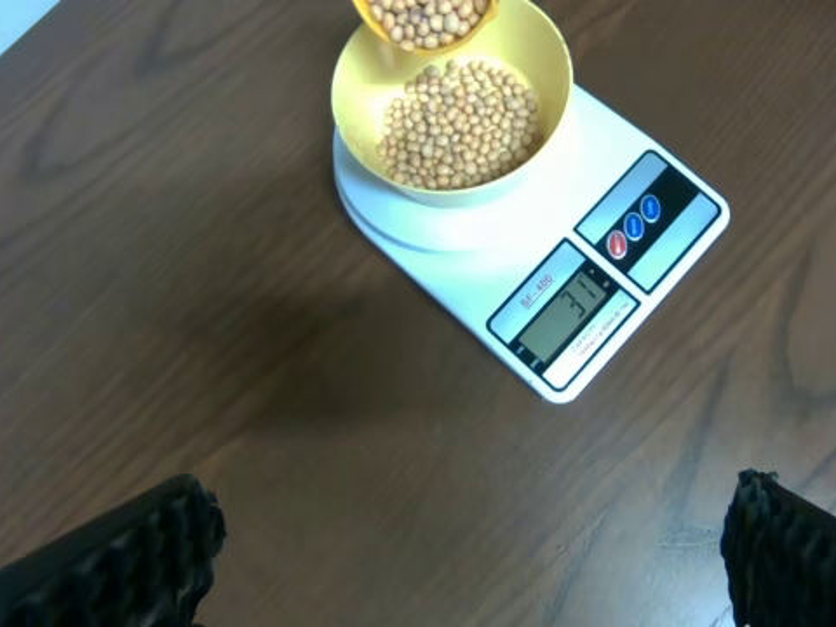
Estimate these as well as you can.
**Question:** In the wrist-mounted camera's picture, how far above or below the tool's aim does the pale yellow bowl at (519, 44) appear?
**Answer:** up: 2.7 inches

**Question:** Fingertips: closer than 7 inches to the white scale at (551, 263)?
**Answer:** no

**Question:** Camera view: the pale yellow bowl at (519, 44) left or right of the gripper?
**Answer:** right

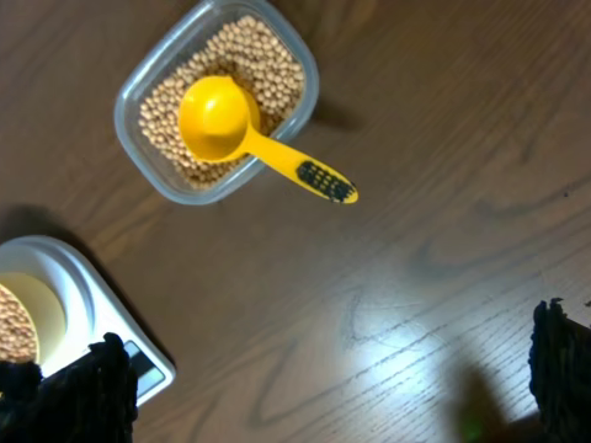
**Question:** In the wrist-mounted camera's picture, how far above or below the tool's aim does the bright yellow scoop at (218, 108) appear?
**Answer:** up: 0.7 inches

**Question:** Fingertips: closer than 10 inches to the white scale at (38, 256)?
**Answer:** no

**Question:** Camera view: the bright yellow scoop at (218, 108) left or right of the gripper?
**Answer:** left

